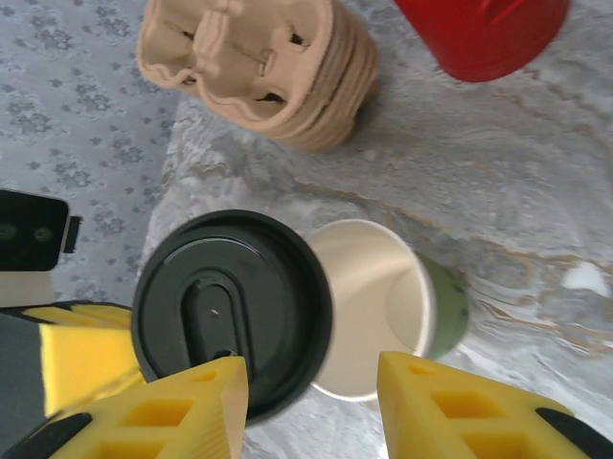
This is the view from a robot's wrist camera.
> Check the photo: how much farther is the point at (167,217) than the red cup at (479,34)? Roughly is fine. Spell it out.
Thirty centimetres
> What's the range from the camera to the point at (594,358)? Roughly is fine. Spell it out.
Twenty-one centimetres
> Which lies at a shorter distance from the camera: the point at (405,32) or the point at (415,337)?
The point at (415,337)
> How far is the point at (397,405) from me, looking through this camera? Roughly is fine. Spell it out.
Eight centimetres
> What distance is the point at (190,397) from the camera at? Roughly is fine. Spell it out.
Seven centimetres
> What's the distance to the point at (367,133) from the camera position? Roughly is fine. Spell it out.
Thirty-three centimetres
